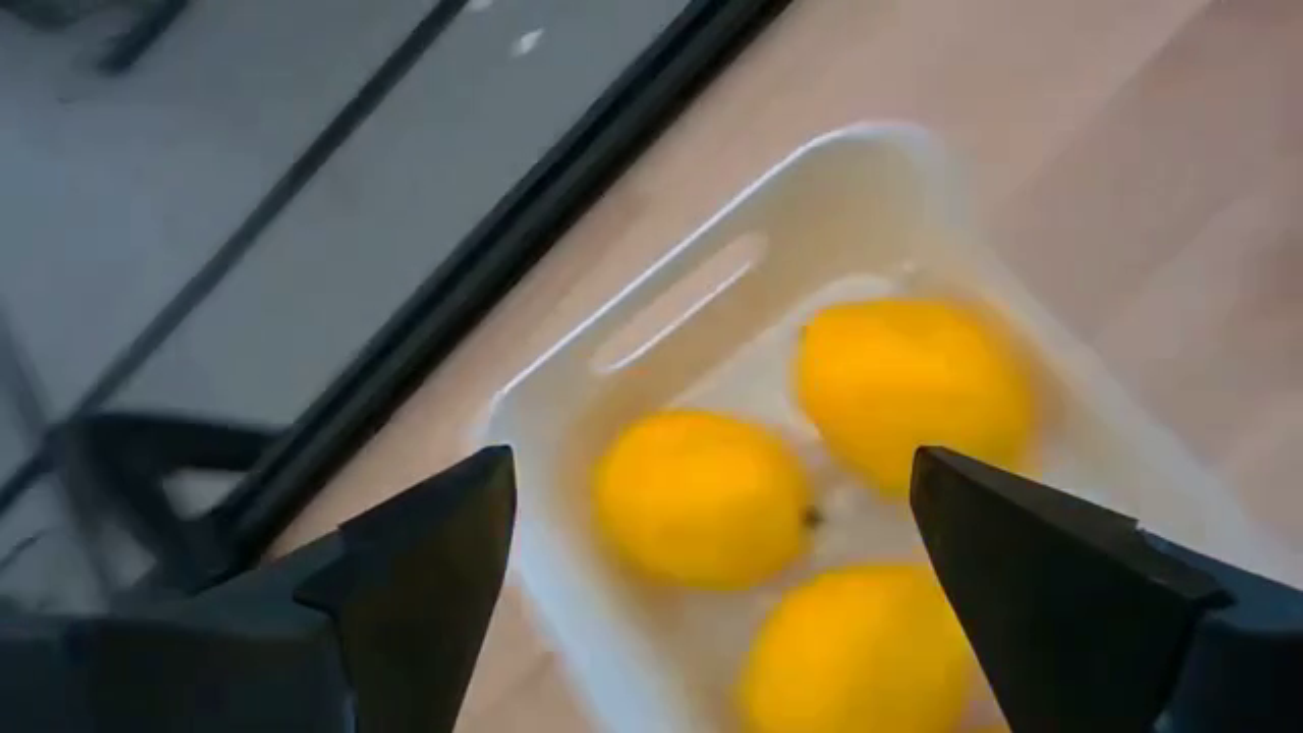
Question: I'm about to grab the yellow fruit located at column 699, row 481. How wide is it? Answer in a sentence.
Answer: The yellow fruit located at column 699, row 481 has a width of 5.9 centimeters.

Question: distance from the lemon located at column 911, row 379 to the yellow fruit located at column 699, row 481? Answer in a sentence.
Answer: Measured in 3D, the distance from the lemon located at column 911, row 379 to the yellow fruit located at column 699, row 481 is 6.0 centimeters.

